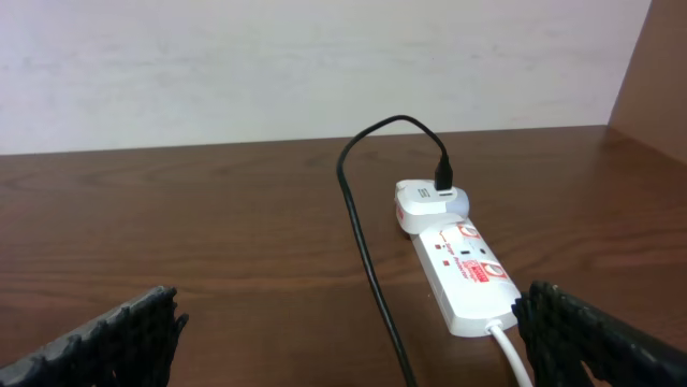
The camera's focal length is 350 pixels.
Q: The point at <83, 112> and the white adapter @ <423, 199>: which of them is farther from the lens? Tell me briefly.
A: Looks like the point at <83, 112>.
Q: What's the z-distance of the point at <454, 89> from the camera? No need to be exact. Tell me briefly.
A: Depth: 58 cm.
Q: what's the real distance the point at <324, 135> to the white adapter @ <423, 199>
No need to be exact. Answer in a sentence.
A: It comes to 30 cm.
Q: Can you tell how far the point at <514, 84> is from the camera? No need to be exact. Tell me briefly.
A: 59 cm from the camera.
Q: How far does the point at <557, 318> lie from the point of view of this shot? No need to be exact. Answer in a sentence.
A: I'd say 8 cm.
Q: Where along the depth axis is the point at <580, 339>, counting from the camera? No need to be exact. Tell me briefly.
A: 7 cm from the camera.
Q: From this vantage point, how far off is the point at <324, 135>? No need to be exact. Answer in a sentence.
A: The camera is 60 cm from the point at <324, 135>.
